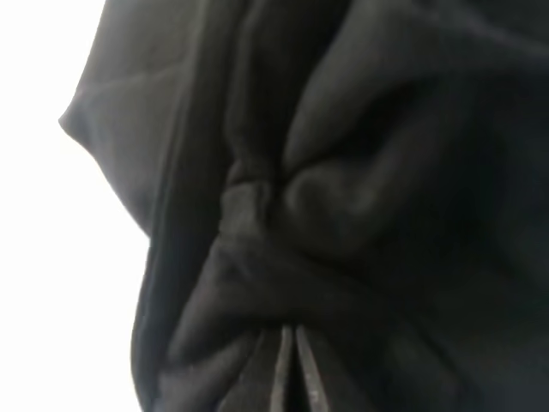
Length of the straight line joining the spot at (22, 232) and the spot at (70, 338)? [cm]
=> 4.4 cm
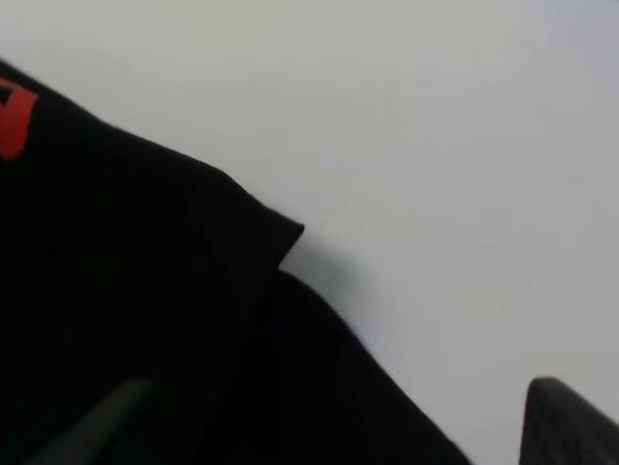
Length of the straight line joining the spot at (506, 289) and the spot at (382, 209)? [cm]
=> 7.3 cm
